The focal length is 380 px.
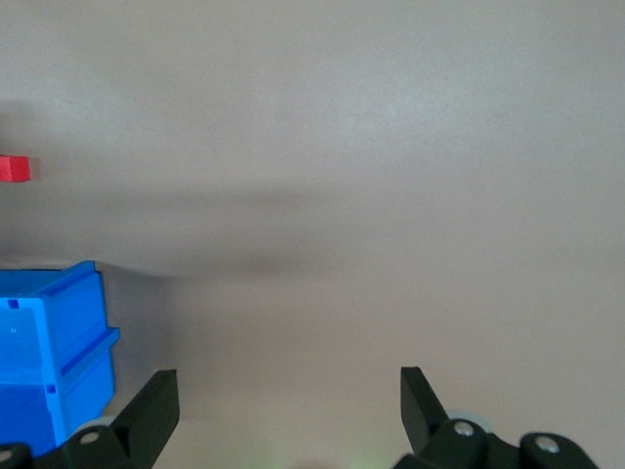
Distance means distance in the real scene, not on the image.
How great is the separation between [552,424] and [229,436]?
0.56 m

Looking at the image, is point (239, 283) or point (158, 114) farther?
point (239, 283)

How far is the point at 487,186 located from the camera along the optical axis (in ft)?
1.77

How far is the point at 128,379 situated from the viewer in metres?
0.65

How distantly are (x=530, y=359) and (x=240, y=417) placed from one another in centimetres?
49.4

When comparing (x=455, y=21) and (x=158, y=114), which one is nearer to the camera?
(x=455, y=21)

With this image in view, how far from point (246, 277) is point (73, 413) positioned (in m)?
0.30

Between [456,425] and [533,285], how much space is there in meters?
0.55

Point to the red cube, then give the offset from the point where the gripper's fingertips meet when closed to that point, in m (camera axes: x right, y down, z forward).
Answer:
(15,169), offset (-0.419, -0.155, 0.373)

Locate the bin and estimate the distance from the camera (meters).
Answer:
[49, 352], 0.468 meters

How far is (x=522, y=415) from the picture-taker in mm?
629

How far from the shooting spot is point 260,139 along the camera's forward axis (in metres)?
0.54

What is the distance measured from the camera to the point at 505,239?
21.99 inches

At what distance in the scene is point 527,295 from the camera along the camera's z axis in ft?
1.90

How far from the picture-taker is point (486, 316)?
1.932ft

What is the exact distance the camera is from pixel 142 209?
1.877 ft

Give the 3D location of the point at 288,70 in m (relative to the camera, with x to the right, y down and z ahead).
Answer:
(-0.036, -0.226, 0.515)

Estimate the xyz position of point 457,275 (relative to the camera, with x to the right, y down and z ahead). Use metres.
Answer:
(0.217, 0.059, 0.575)
